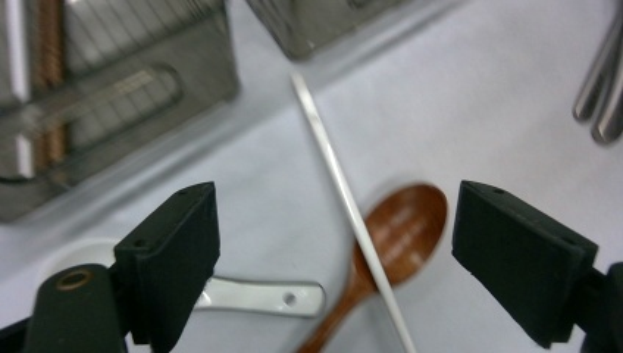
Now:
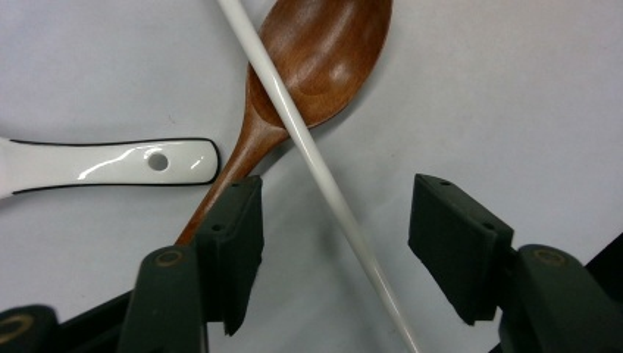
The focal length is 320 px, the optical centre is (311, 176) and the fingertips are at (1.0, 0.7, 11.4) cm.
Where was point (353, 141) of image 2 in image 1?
[415, 297]
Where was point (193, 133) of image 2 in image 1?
[311, 279]
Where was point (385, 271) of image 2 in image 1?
out of view
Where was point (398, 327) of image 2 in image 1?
out of view
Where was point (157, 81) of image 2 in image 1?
[291, 240]
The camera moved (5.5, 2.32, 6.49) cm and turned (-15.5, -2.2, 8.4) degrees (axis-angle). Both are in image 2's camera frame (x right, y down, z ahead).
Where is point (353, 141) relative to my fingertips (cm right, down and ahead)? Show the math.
Match in image 1: (415, 297)
Lens distortion: small
Corrected for the turn = (415, 297) rotated by (15.5, 2.2, -8.4) degrees = (432, 190)
Disparity in x = 432 − 353 = 79 px
Pixels from centre = 432 − 311 = 121 px
Depth = (focal length × move right − pixels from centre × move ahead) / disparity = (320 × 5.5 − 121 × 6.49) / 79 = (1760 − 785.29) / 79 = 974.71 / 79 = 12.3 cm
Right of the camera = (x − centre x) × depth / focal length = (353 − 311) × 12.3 / 320 = 1.6 cm
Down from the camera = (y − centre y) × depth / focal length = (141 − 176) × 12.3 / 320 = -1.3 cm
Offset = (right, down, depth) − fingertips = (1.6, -1.3, 12.3) − (1.0, 0.7, 11.4) = (0.6, -2.0, 0.9) cm
If I closed now, would that point be between the fingertips? no
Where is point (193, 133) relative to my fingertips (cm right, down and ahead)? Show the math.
Match in image 1: (311, 279)
Lens distortion: small
Corrected for the turn = (311, 279) rotated by (15.5, 2.2, -8.4) degrees = (331, 188)
Disparity in x = 331 − 193 = 138 px
Pixels from centre = 331 − 311 = 20 px
Depth = (focal length × move right − pixels from centre × move ahead) / disparity = (320 × 5.5 − 20 × 6.49) / 138 = (1760 − 129.8) / 138 = 1630.2 / 138 = 11.8 cm
Right of the camera = (x − centre x) × depth / focal length = (193 − 311) × 11.8 / 320 = -4.4 cm
Down from the camera = (y − centre y) × depth / focal length = (133 − 176) × 11.8 / 320 = -1.6 cm
Offset = (right, down, depth) − fingertips = (-4.4, -1.6, 11.8) − (1.0, 0.7, 11.4) = (-5.4, -2.3, 0.4) cm
If I closed now, would that point be between the fingertips? no
